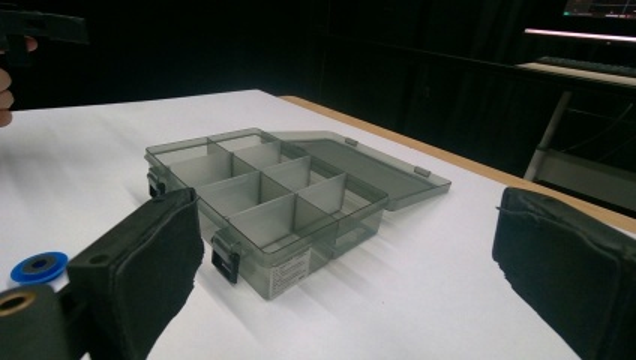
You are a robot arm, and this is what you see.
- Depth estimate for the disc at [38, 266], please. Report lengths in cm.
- Approximately 21.6 cm.
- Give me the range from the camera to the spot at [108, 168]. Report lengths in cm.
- It's roughly 34.7 cm from the lens.
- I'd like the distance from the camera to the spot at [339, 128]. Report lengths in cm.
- Somewhere near 55.4 cm.
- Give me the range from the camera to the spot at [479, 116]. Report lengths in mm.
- Looks like 1780 mm.
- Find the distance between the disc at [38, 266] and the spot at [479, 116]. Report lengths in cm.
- Looks like 194.0 cm.
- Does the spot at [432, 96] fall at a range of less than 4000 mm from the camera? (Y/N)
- Y.
